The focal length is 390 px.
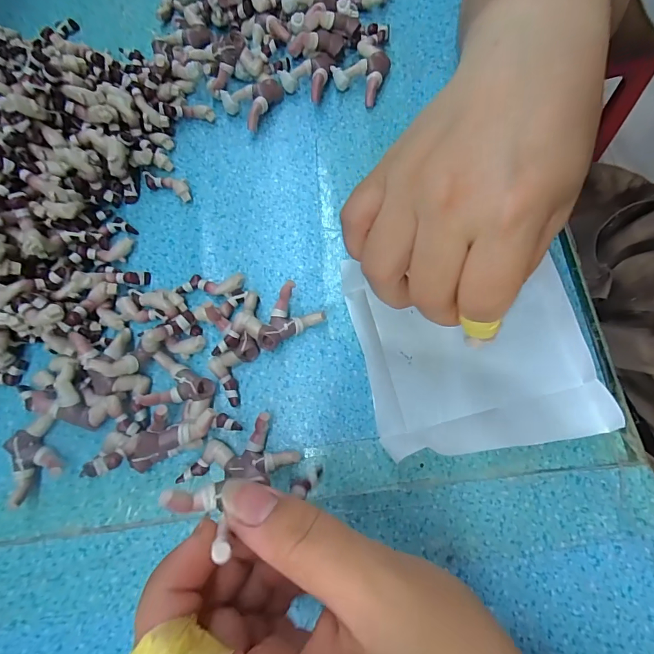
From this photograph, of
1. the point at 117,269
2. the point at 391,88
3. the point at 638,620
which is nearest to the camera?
the point at 638,620

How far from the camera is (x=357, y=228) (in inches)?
6.61

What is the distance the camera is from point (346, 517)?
0.621ft

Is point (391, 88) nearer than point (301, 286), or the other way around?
point (301, 286)

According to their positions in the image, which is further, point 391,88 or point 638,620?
point 391,88

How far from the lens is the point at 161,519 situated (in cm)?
19.1

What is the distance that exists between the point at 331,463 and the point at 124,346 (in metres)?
0.125

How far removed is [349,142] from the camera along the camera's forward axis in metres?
0.248

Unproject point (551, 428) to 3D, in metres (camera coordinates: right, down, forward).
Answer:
(0.111, 0.050, 0.191)

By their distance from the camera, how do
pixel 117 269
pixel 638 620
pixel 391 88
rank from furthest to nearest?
pixel 391 88 > pixel 117 269 > pixel 638 620

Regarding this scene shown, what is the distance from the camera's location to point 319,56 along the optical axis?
9.74 inches

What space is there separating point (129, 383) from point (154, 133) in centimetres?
15.8

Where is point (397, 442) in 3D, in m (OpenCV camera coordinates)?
(0.035, 0.057, 0.192)

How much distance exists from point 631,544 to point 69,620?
265mm

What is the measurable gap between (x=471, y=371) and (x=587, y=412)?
5.7 cm

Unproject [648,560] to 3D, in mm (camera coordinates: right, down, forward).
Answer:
(150, 109, 181)

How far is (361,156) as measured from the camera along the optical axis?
0.798 ft

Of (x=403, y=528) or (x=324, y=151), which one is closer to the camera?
(x=403, y=528)

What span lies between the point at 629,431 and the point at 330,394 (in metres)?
0.153

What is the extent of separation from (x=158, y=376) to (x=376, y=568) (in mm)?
152

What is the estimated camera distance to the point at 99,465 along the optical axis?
0.177 m

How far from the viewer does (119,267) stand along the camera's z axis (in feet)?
0.751

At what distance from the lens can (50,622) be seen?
7.12 inches
